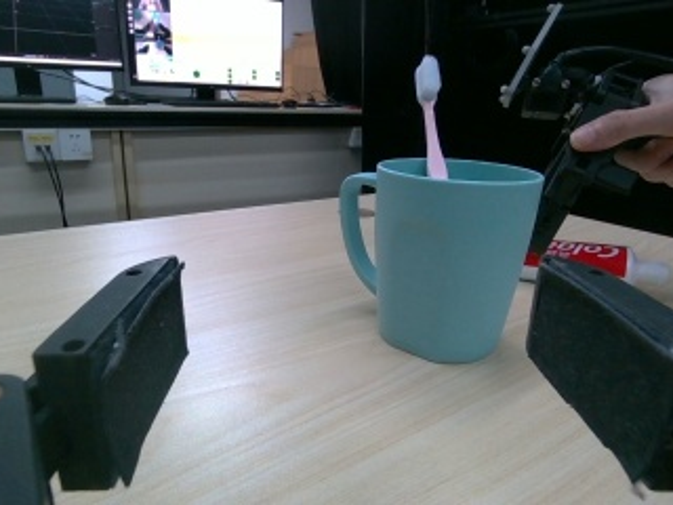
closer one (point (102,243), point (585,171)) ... Point (585,171).
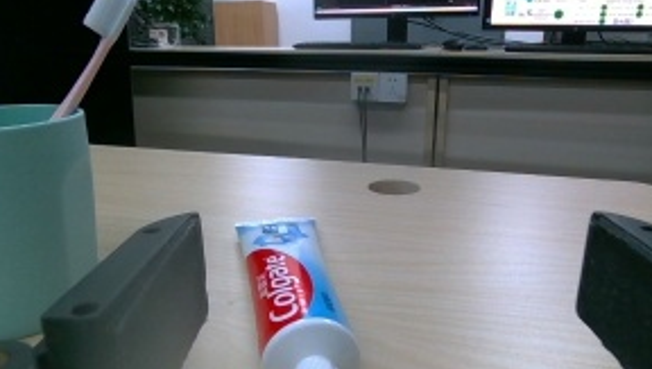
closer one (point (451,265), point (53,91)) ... Point (451,265).
